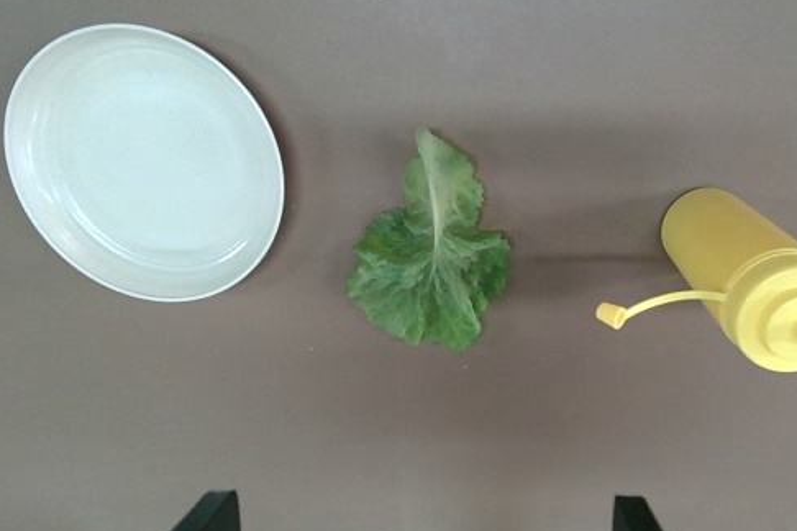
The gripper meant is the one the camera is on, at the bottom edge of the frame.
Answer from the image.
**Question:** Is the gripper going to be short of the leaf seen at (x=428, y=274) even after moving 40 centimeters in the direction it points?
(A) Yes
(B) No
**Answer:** (B)

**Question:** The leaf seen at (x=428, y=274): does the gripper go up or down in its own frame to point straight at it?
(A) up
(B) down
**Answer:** (A)

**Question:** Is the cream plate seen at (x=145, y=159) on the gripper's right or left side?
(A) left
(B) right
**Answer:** (A)

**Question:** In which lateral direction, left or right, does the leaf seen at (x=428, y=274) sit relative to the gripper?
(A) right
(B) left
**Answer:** (B)

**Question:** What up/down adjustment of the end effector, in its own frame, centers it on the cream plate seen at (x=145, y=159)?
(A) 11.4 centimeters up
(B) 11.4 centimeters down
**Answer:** (A)

